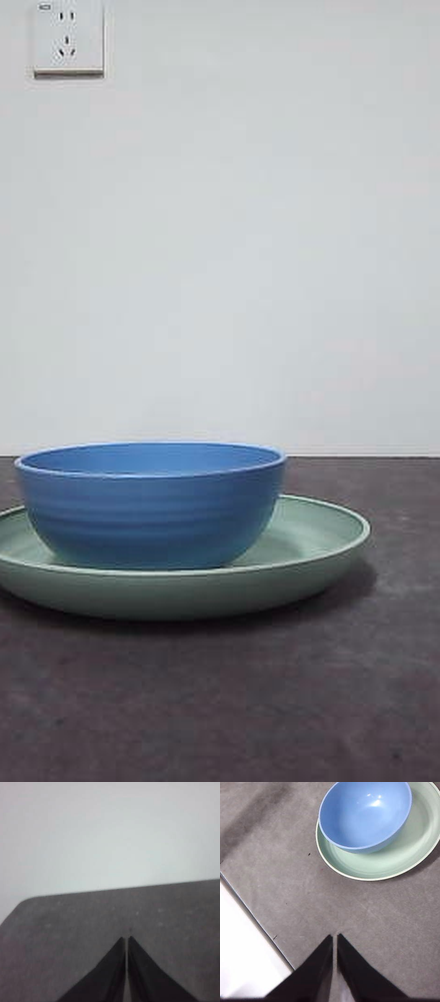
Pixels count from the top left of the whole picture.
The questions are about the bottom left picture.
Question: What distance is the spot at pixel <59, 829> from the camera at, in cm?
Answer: Close to 67.6 cm.

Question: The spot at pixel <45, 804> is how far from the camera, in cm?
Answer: Somewhere near 65.0 cm.

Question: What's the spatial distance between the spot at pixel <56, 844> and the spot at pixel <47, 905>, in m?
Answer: Looks like 0.192 m.

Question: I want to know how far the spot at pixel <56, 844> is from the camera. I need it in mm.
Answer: Around 693 mm.

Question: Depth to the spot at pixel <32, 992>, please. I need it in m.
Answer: The camera is 0.368 m from the spot at pixel <32, 992>.

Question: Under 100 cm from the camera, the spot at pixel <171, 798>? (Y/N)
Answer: Y

